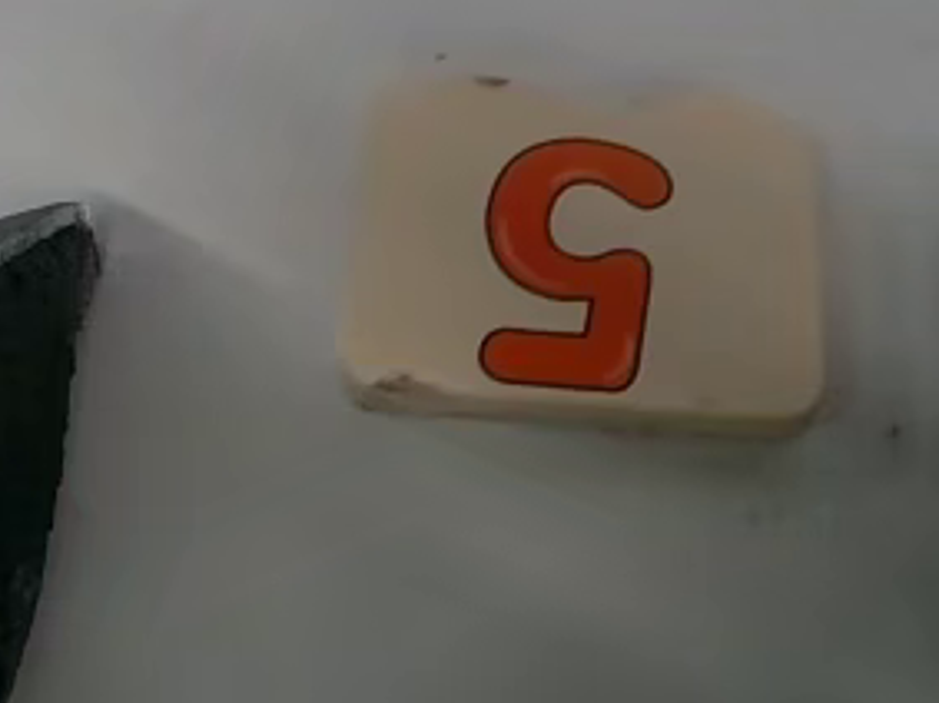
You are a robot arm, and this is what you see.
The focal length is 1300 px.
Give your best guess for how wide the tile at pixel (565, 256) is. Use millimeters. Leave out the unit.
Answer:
35
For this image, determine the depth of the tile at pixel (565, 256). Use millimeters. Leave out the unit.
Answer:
98
